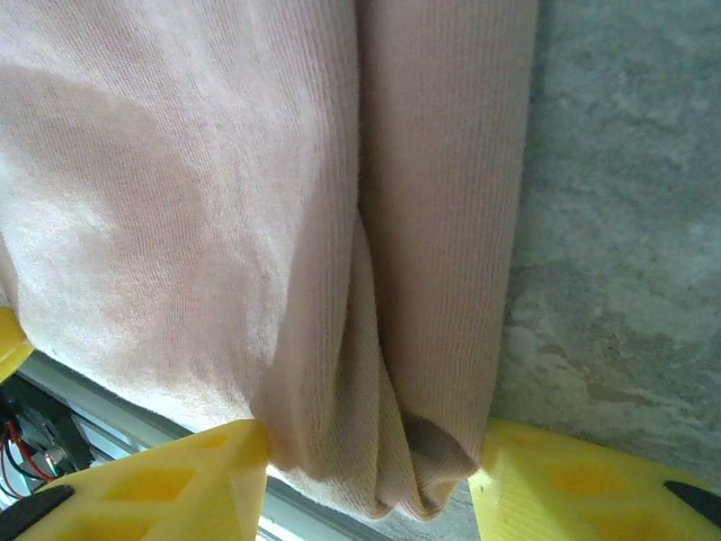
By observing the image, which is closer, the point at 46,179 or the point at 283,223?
the point at 283,223

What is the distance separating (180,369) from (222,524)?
0.144ft

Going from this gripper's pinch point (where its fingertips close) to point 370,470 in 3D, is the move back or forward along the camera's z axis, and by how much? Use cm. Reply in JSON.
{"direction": "back", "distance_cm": 1.8}

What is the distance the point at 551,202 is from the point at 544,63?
18 mm

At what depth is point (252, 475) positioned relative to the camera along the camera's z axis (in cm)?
8.4

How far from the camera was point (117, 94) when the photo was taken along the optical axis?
0.264 ft

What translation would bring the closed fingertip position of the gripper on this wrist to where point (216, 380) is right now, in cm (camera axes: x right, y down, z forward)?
(-3.3, -1.1, 0.4)

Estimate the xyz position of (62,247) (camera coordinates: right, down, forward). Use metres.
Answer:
(-0.074, -0.006, 0.108)

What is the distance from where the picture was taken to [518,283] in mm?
70

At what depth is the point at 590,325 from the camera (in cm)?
6.7

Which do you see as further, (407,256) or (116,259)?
(116,259)

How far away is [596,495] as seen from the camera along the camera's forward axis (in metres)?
0.06

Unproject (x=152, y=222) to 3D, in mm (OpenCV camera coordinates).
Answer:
(-44, -10, 92)

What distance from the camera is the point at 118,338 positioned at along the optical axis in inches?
4.45

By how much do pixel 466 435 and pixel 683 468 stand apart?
0.114ft

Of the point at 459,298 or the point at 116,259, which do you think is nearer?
the point at 459,298

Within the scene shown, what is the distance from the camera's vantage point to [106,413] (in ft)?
0.73

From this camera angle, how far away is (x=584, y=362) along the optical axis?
0.07 meters

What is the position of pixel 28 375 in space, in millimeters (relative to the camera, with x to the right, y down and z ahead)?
(-202, 63, 264)

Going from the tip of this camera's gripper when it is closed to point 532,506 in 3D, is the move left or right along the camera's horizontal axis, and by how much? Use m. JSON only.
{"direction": "right", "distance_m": 0.023}

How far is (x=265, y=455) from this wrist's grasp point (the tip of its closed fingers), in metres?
0.02

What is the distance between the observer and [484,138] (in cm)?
5.6

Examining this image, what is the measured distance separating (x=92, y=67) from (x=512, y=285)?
83 mm

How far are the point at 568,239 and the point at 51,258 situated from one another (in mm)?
122

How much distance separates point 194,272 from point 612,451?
8.5cm
